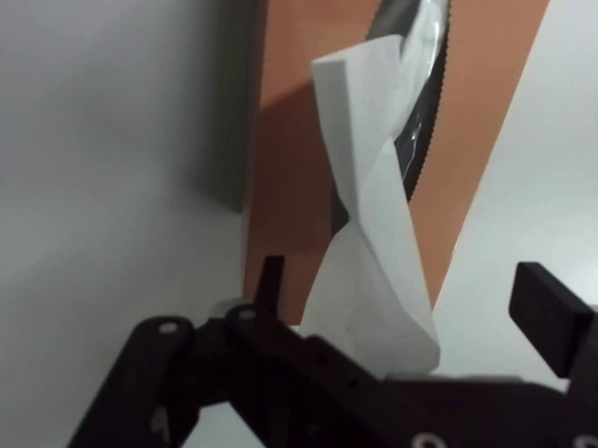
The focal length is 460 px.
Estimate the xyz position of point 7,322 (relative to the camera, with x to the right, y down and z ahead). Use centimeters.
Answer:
(-24.7, 8.3, 39.8)

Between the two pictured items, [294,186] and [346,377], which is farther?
[294,186]

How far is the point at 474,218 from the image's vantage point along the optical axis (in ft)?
1.294

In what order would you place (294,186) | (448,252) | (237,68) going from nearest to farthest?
(294,186) < (448,252) < (237,68)

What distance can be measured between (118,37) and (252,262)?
16.3 centimetres

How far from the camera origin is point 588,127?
1.170 ft

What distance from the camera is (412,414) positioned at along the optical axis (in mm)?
74

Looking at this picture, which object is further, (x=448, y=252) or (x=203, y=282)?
(x=203, y=282)

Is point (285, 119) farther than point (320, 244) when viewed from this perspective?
No

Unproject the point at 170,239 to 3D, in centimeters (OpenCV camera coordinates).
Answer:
(-10.2, 1.2, 36.9)

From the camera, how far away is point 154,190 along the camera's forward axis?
13.50 inches

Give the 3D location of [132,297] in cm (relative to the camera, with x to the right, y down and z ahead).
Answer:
(-14.3, 6.3, 39.8)

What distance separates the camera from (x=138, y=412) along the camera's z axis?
0.276 ft

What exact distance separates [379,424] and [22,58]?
1.013 ft

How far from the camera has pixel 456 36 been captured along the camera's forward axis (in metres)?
0.194

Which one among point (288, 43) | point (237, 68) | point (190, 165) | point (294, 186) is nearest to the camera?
point (288, 43)

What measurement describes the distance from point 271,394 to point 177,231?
282 millimetres

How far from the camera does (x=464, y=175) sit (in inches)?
9.27

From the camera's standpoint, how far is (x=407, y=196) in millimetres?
237

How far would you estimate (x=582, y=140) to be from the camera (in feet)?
1.190

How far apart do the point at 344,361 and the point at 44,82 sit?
28.8cm

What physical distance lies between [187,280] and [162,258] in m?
0.029

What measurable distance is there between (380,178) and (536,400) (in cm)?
7.4
